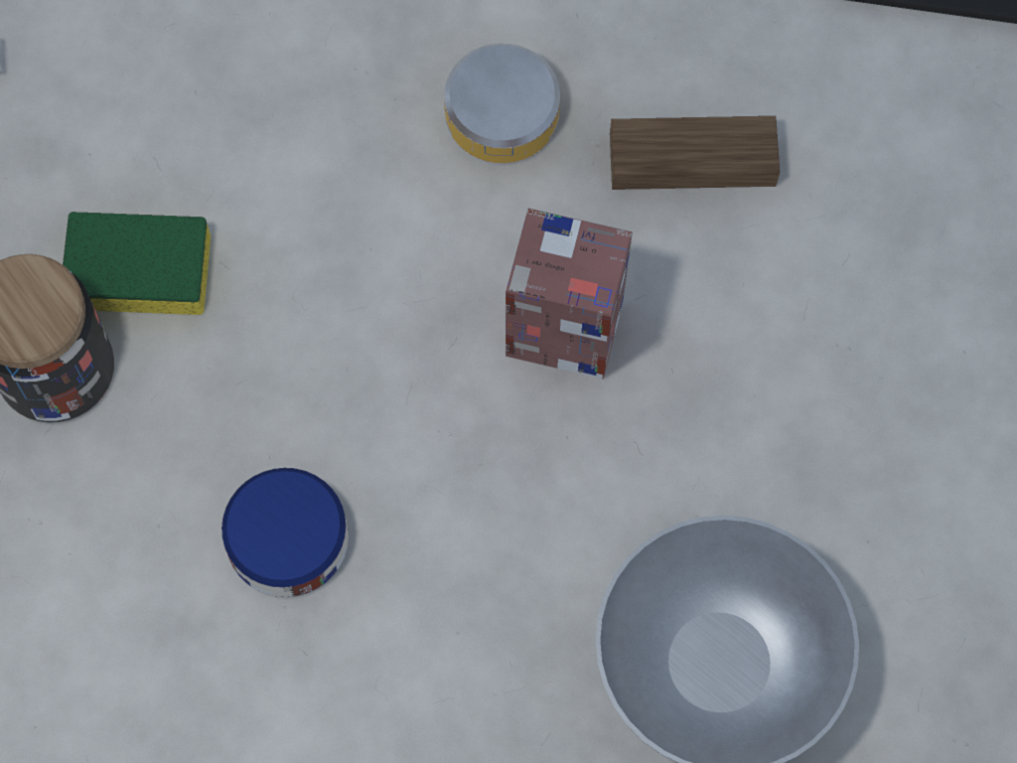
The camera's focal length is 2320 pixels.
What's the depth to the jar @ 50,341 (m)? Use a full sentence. The distance between the camera and the jar @ 50,341 comes out to 1.54 metres.
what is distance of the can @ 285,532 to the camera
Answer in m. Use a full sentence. The camera sees the can @ 285,532 at a depth of 1.58 metres.
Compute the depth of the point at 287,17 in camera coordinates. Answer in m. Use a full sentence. The distance between the lens and the point at 287,17 is 1.75 metres.
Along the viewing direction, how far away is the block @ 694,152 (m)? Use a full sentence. The distance from the camera to the block @ 694,152 is 1.69 metres.
